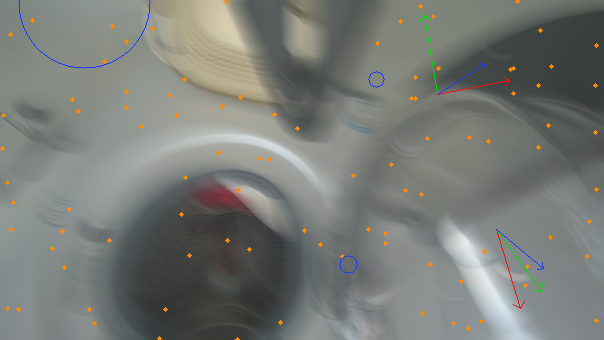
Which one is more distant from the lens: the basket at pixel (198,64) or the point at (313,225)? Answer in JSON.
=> {"answer": "basket at pixel (198,64)"}
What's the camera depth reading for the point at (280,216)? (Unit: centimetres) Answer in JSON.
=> {"answer_cm": 42.3}
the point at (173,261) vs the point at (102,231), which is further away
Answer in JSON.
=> {"answer": "point at (173,261)"}
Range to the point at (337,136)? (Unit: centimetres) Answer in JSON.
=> {"answer_cm": 47.5}
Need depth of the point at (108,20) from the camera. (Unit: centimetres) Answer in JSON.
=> {"answer_cm": 52.7}
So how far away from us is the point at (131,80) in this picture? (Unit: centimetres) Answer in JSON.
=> {"answer_cm": 46.3}
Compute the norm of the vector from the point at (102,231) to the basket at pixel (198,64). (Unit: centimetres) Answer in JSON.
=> {"answer_cm": 31.1}
